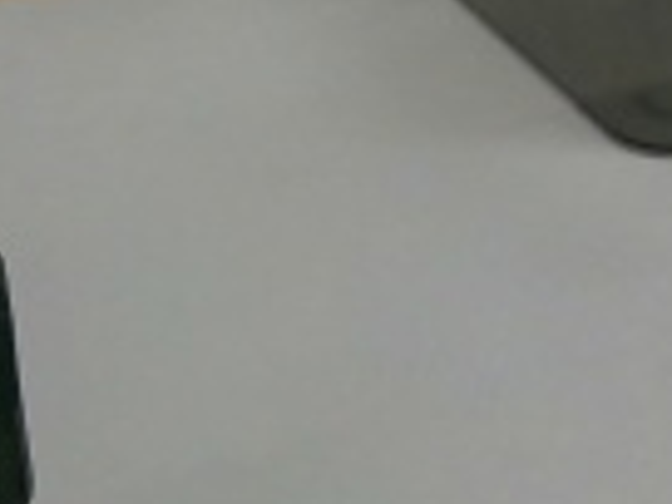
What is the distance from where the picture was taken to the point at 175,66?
0.383 m

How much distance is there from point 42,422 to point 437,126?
0.505 ft

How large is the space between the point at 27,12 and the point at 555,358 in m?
0.264

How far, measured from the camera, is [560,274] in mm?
281

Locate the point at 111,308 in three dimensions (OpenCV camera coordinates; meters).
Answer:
(-0.057, 0.015, 0.284)

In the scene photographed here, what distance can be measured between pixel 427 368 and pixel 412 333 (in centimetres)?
1.3

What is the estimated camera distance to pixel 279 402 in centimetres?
25.3

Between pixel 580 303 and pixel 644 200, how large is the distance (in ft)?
0.163

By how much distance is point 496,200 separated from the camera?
12.12 inches

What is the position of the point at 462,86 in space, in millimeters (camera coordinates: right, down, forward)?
(43, -55, 358)

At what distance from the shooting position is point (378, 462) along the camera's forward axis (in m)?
0.237

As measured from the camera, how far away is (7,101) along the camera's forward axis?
373 millimetres

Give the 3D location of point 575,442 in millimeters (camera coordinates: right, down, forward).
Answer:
(54, 43, 235)

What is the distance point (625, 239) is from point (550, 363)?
54mm

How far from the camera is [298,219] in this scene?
0.308 metres

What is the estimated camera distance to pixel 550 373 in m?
0.252

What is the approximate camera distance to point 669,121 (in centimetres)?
31.1

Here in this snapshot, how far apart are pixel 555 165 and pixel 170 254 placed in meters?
0.116
